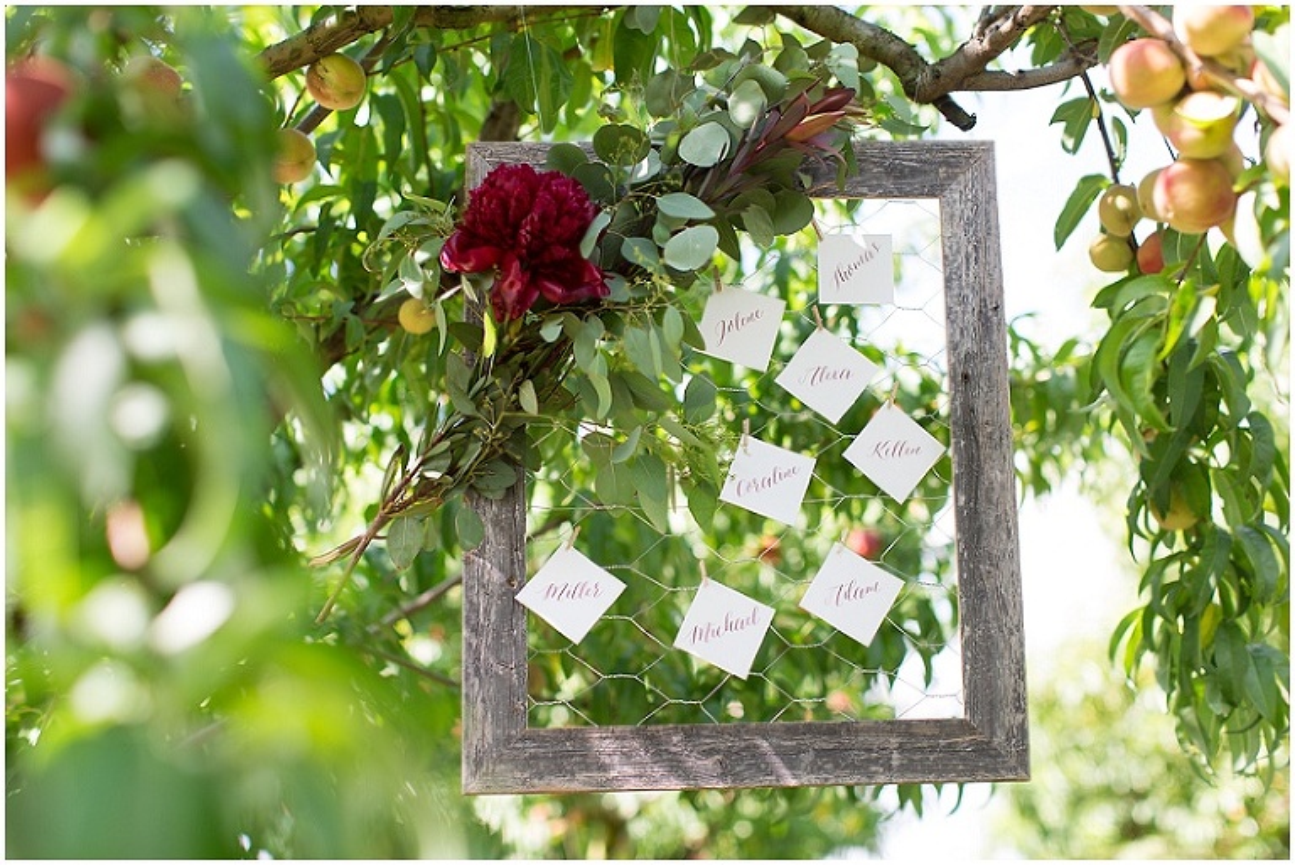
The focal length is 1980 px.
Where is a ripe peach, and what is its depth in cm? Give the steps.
Position in the image: (1199, 123)
Edge pixels: (1155, 127), (1240, 115)
Span in pixels = sqrt((1240 - 1155)^2 + (127 - 115)^2) = 86 px
Actual span: about 6.2 cm
Depth = focal length * actual span / span in pixels = 1980 * 6.2 / 86 = 142.7 cm
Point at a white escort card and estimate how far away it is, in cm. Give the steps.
Position in the image: (570, 592)
Edge pixels: (516, 596), (624, 589)
Span in pixels = sqrt((624 - 516)^2 + (596 - 589)^2) = 108 px
Actual span: about 9.7 cm
Depth = focal length * actual span / span in pixels = 1980 * 9.7 / 108 = 177.8 cm
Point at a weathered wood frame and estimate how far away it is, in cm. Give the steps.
Position in the image: (978, 567)
Edge pixels: (609, 789), (994, 172)
Span in pixels = sqrt((994 - 609)^2 + (789 - 172)^2) = 727 px
Actual span: about 64.6 cm
Depth = focal length * actual span / span in pixels = 1980 * 64.6 / 727 = 175.9 cm
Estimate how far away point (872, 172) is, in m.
1.845
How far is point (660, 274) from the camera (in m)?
1.717
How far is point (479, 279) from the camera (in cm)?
172.4
